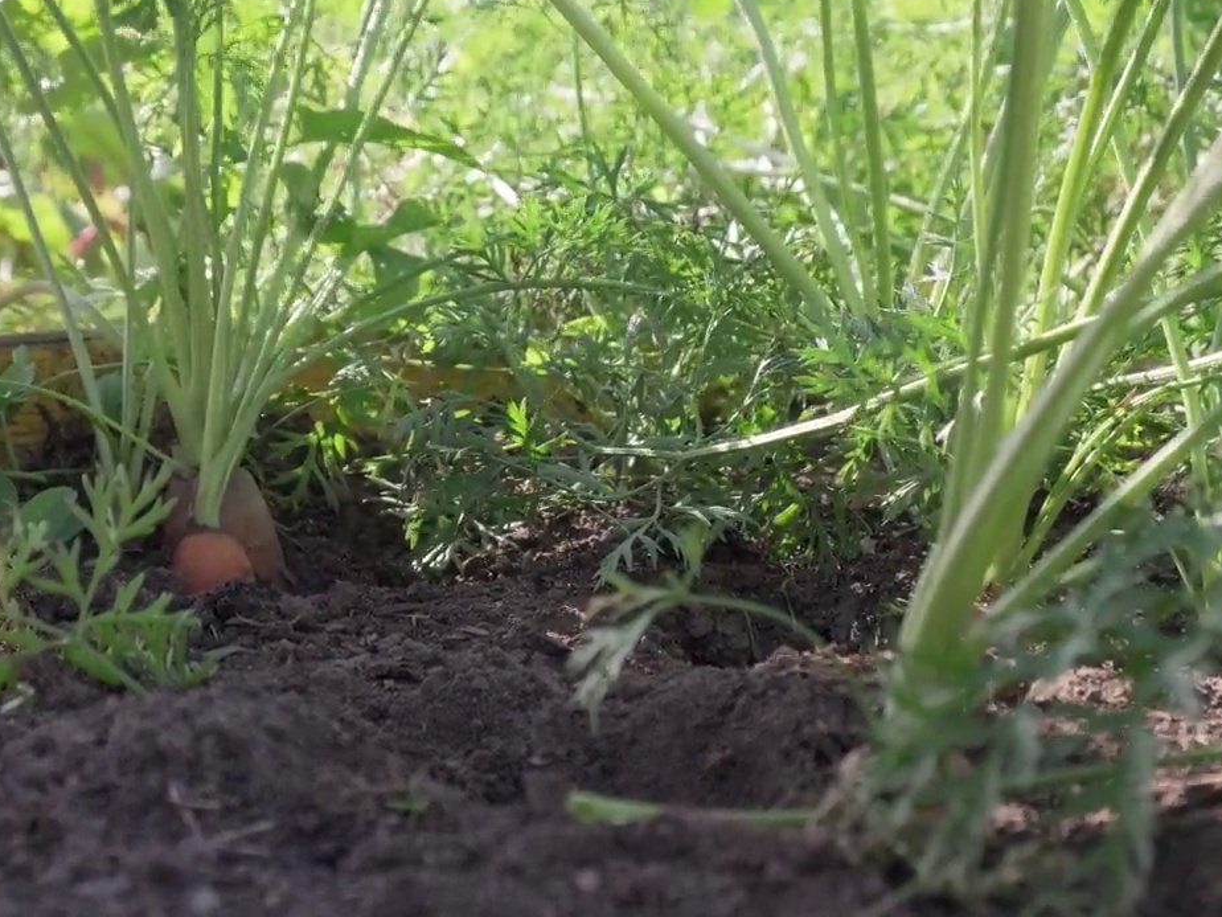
| Distance (the carrot at (234, 525), the spot at pixel (648, 740)) | 20.3 cm |
| nearest pick (the spot at pixel (648, 740), the carrot at (234, 525)) | The spot at pixel (648, 740) |
| d(the spot at pixel (947, 621), the spot at pixel (203, 544)) | 28.1 cm |
| closest to lens, the spot at pixel (203, 544) or the spot at pixel (947, 621) | The spot at pixel (947, 621) |
